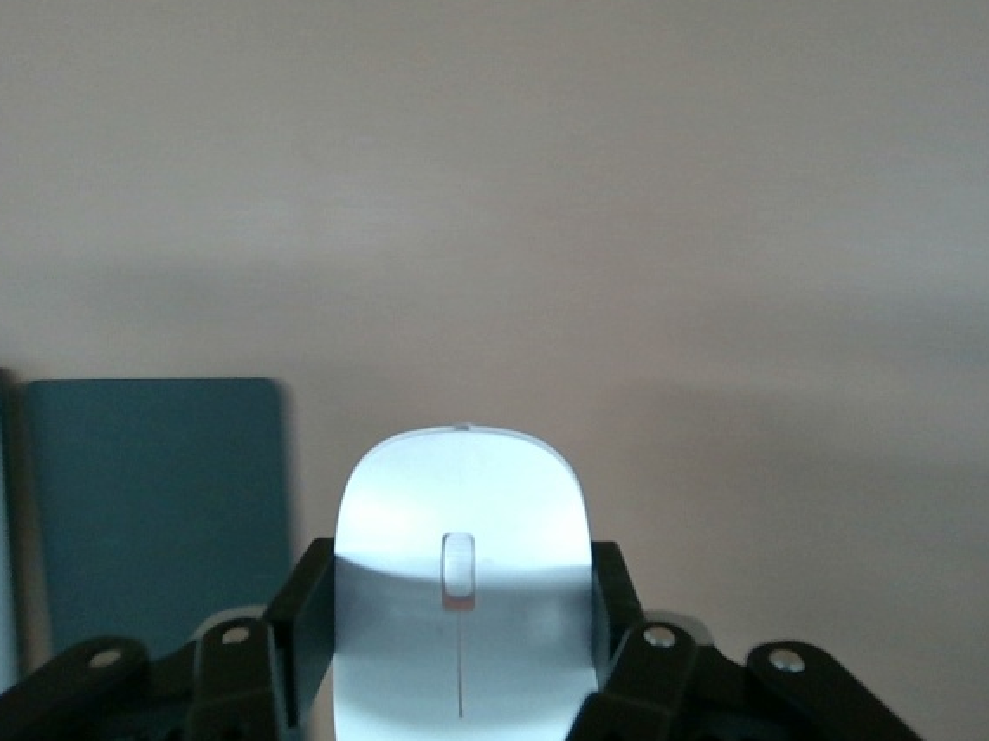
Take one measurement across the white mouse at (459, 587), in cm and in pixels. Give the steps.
Real size: about 5.3 cm
Opposite edges: (336, 587), (591, 587)
Size in the image = 591 - 336 = 255 px
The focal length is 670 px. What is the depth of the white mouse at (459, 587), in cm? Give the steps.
Depth = focal length * real size / size in the image = 670 * 5.3 / 255 = 13.9 cm
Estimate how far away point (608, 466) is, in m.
0.319
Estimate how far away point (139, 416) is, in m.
0.356
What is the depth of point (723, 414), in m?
0.308
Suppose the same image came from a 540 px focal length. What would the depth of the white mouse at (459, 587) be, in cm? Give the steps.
Depth = focal length * real size / size in the image = 540 * 5.3 / 255 = 11.2 cm
